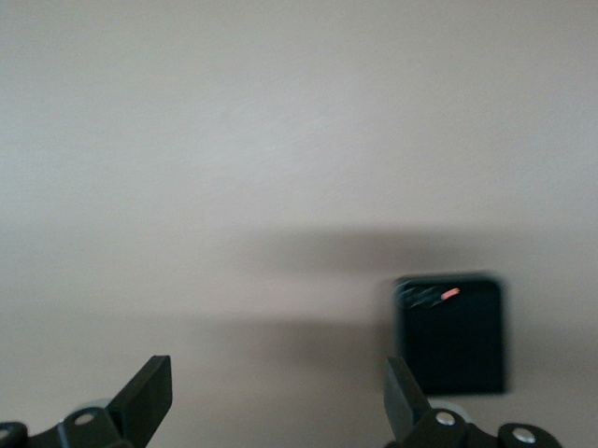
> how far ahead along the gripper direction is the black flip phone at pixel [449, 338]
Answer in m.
0.050 metres
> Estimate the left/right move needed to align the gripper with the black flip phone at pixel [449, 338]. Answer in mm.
98 millimetres right
